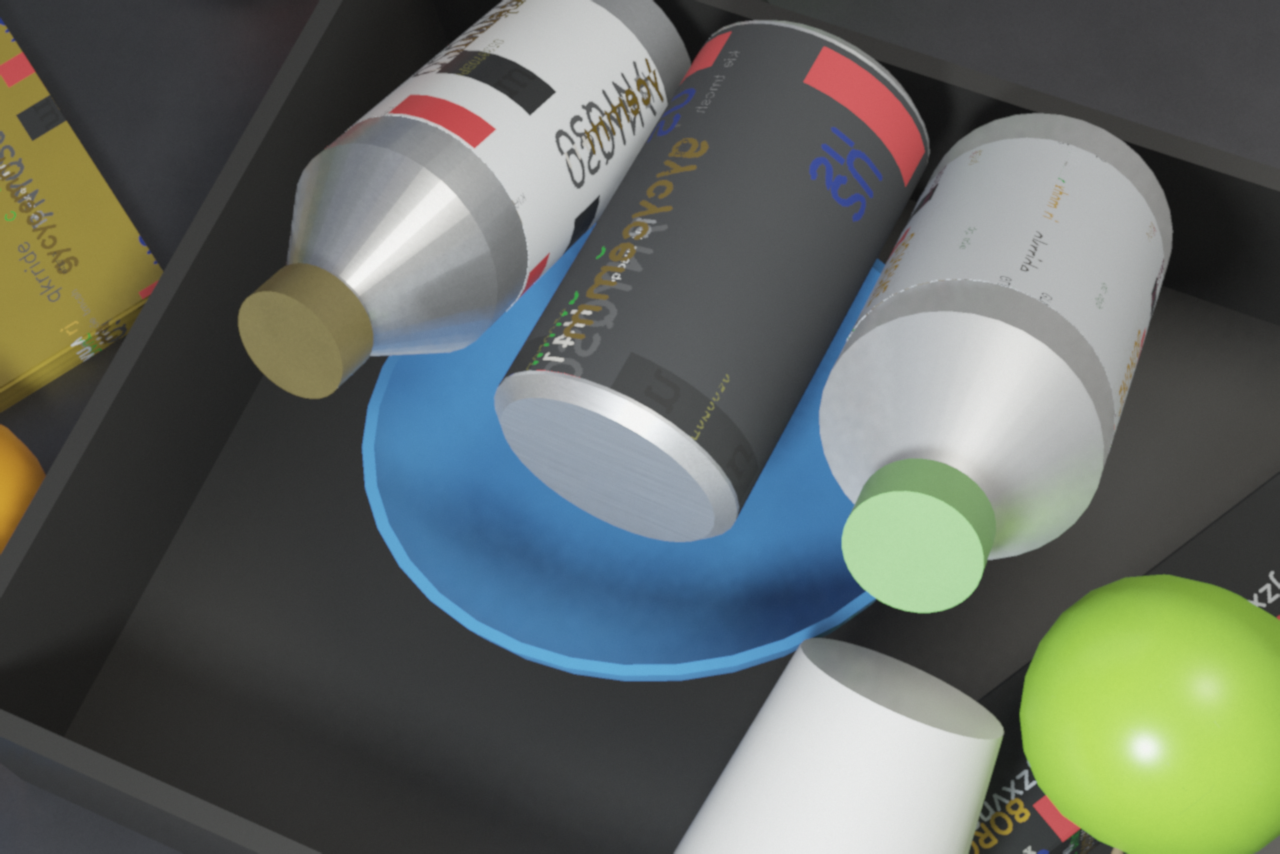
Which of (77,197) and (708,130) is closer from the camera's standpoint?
(708,130)

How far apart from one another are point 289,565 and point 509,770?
8.9cm

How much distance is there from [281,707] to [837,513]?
0.534 feet

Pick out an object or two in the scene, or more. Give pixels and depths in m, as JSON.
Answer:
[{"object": "bottle", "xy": [994, 356], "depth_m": 0.532}]

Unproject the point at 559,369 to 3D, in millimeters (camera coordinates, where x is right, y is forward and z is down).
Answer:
(-19, 581, -13)

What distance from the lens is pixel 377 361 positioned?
0.723 meters

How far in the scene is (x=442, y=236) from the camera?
59.7cm

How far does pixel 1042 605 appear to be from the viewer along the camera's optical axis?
0.669 m

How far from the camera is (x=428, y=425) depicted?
0.660 metres

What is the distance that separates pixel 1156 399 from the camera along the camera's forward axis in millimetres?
688

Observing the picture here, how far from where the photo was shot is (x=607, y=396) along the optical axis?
22.63 inches

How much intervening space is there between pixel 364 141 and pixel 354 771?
17.7 cm

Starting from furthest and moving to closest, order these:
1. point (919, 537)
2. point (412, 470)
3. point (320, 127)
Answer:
point (320, 127)
point (412, 470)
point (919, 537)

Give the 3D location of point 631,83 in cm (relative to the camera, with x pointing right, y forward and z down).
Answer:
(-0.2, 65.0, -9.0)

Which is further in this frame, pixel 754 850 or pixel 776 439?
pixel 776 439

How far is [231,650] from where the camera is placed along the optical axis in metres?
0.692

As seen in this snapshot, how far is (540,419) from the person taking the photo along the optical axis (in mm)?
595
